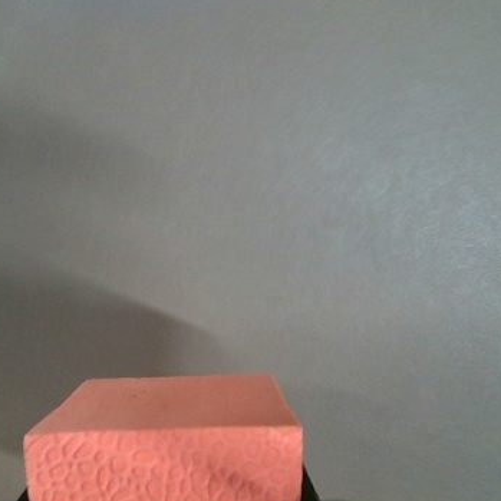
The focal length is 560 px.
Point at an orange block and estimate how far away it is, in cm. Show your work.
Location: (167, 480)
Edge pixels: (29, 490), (300, 490)
Size in pixels = 300 - 29 = 271 px
Actual size ~ 5.6 cm
Distance = focal length * actual size / size in pixels = 560 * 5.6 / 271 = 11.6 cm
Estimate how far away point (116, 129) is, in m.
0.212
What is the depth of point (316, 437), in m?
0.235
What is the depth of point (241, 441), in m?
0.113
